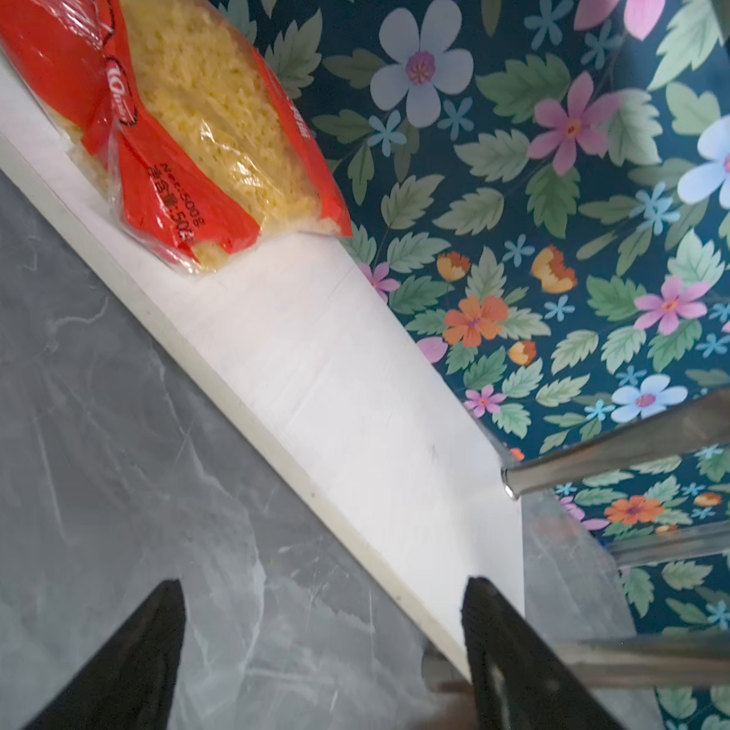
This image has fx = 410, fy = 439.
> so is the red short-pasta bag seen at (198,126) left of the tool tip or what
Yes
